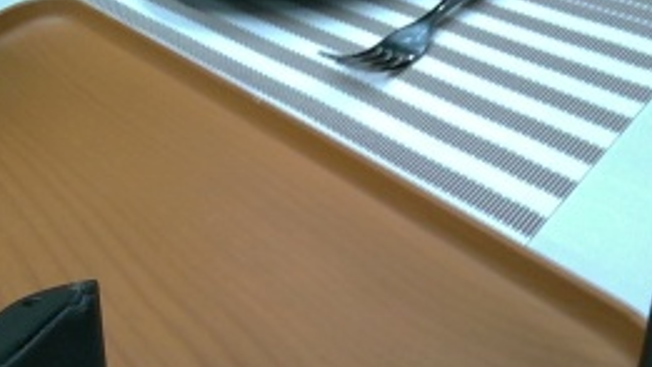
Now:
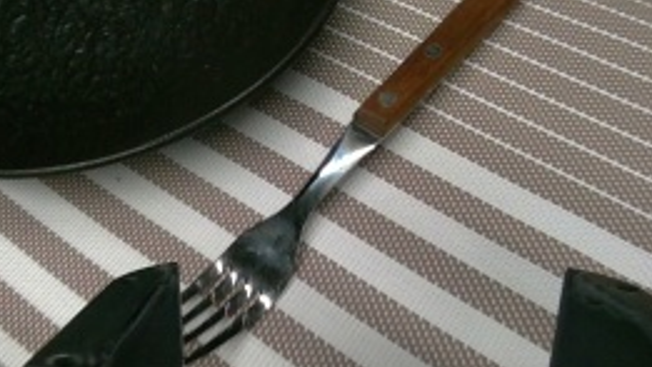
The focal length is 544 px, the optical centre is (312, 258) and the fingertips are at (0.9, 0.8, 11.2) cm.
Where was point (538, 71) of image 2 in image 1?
out of view
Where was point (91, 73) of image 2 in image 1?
out of view
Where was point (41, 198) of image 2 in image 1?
[240, 16]
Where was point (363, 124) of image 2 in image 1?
out of view
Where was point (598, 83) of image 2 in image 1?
out of view
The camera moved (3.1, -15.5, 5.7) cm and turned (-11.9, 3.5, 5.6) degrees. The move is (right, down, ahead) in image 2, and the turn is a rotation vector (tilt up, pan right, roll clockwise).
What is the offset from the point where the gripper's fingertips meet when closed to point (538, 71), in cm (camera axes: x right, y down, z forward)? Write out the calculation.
Match in image 1: out of view, so can't triangulate
Depth by eye ≈ 19.9 cm
Right of the camera = (x - centre x) · depth / focal length = (538 - 312) · 19.9 / 544 = 8.3 cm
Down from the camera = (y - centre y) · depth / focal length = (71 - 258) · 19.9 / 544 = -6.8 cm
Offset = (right, down, depth) - fingertips = (8.3, -6.8, 19.9) - (0.9, 0.8, 11.2) = (7.4, -7.6, 8.7) cm
Between the fingers? no
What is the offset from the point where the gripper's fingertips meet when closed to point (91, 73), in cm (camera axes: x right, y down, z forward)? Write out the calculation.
Match in image 1: out of view, so can't triangulate
Depth by eye ≈ 20.3 cm
Right of the camera = (x - centre x) · depth / focal length = (91 - 312) · 20.3 / 544 = -8.2 cm
Down from the camera = (y - centre y) · depth / focal length = (73 - 258) · 20.3 / 544 = -6.9 cm
Offset = (right, down, depth) - fingertips = (-8.2, -6.9, 20.3) - (0.9, 0.8, 11.2) = (-9.1, -7.7, 9.1) cm
Between the fingers? no
